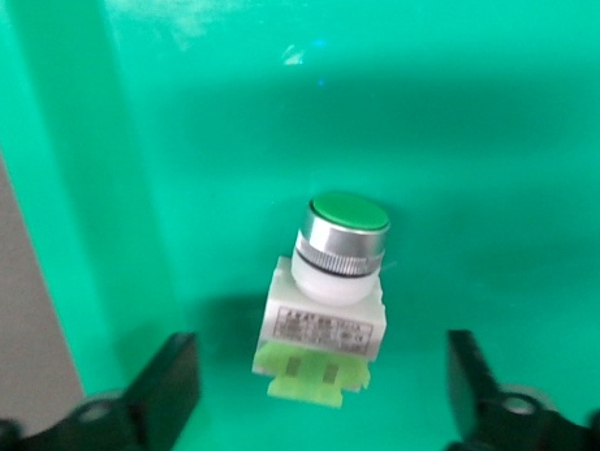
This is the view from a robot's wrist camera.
**Under 2 cm from my fingertips to the green-capped white button seen at x=329, y=286?
A. No
B. Yes**
A.

